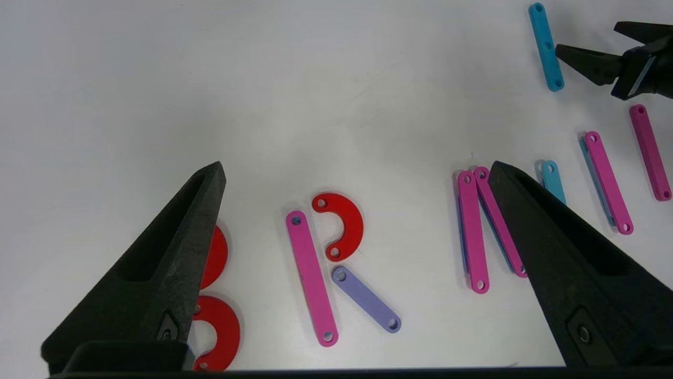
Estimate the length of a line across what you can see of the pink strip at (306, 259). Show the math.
Real size ≈ 13.0 cm
Edges: (293, 212), (330, 346)
Size in the image = √((330 − 293)² + (346 − 212)²) = 139 px
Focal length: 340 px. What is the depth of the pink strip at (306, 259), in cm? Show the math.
Distance = focal length × real size / size in the image = 340 × 13.0 / 139 = 31.8 cm
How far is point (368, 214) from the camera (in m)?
0.352
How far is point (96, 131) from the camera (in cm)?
31.5
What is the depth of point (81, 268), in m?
0.296
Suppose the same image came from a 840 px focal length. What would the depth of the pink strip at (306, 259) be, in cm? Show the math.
Distance = focal length × real size / size in the image = 840 × 13.0 / 139 = 78.6 cm
